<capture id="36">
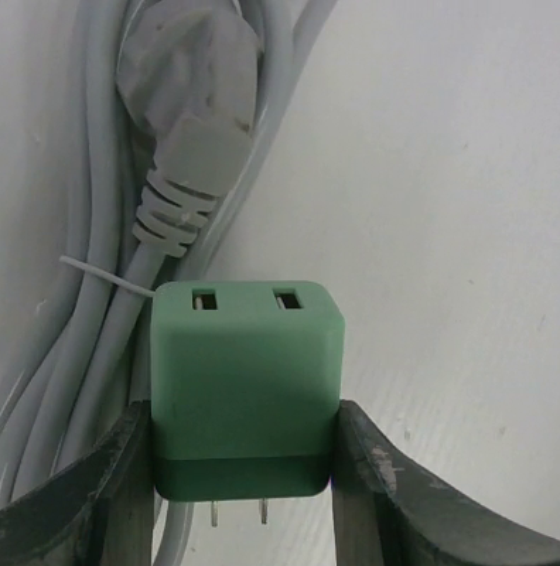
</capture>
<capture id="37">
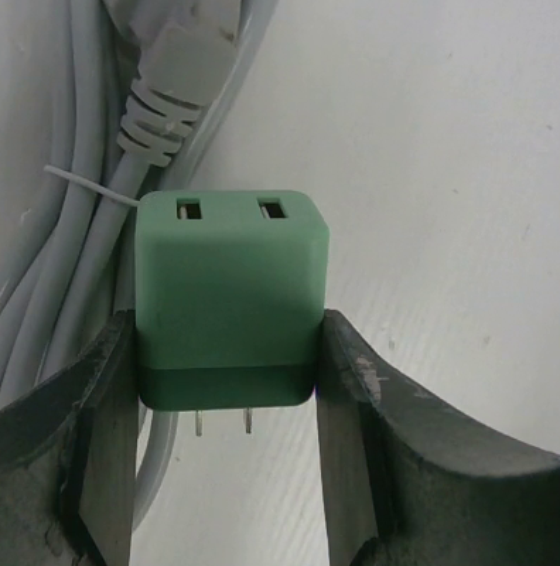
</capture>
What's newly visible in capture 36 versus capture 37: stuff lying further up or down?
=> Up.
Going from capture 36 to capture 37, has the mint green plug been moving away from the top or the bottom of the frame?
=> The bottom.
